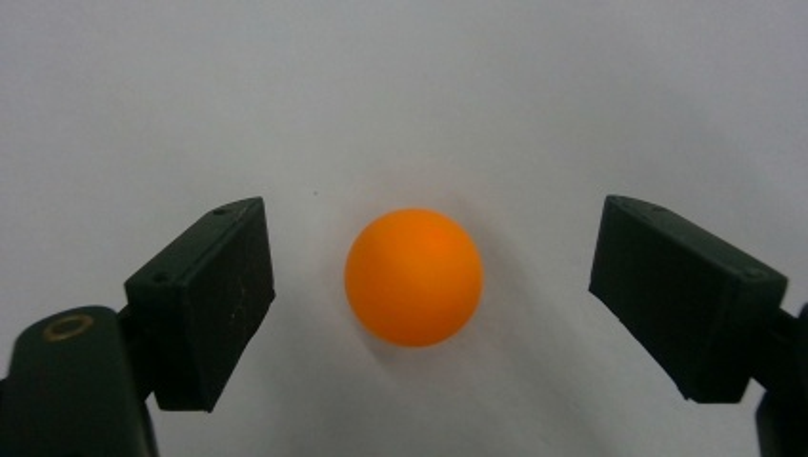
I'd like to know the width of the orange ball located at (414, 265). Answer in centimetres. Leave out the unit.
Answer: 3.9
